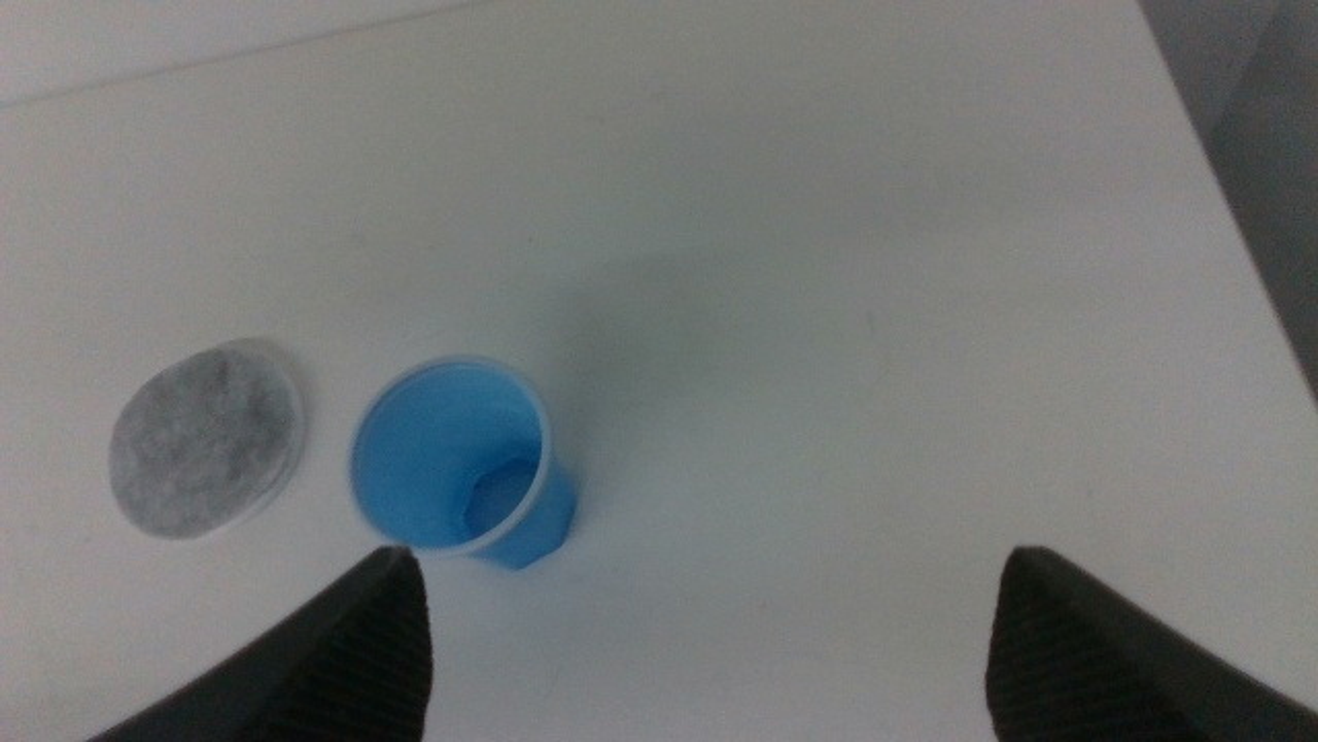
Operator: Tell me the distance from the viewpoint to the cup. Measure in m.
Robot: 0.365
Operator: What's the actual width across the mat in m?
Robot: 0.091
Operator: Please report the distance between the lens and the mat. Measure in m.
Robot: 0.414
